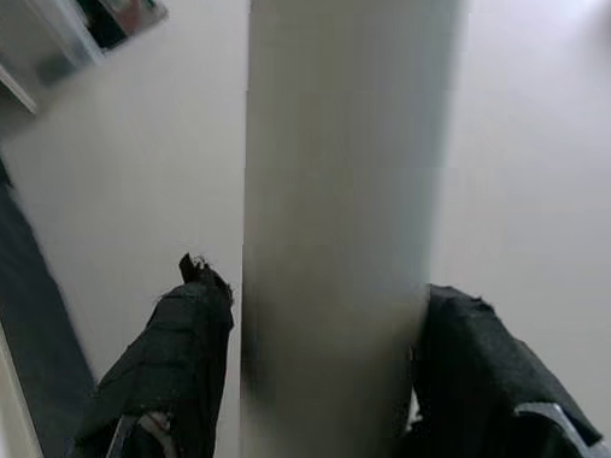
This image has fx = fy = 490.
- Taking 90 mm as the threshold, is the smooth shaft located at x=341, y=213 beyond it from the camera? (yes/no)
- no
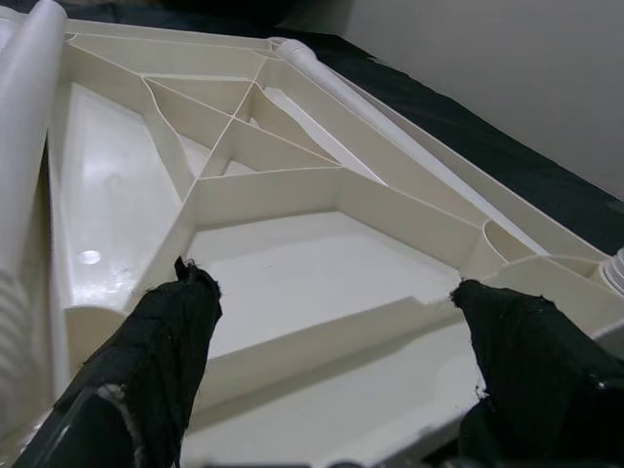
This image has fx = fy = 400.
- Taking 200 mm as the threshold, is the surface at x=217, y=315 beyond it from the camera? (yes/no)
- no
